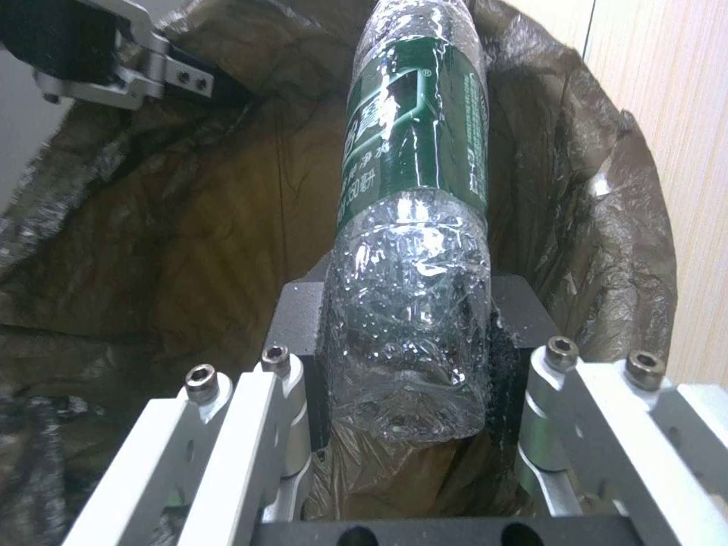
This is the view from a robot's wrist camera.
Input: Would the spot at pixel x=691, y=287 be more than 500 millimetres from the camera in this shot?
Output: Yes.
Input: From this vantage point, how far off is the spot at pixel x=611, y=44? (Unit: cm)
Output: The camera is 83.8 centimetres from the spot at pixel x=611, y=44.
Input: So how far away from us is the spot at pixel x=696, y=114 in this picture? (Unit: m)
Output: 0.709 metres, roughly.
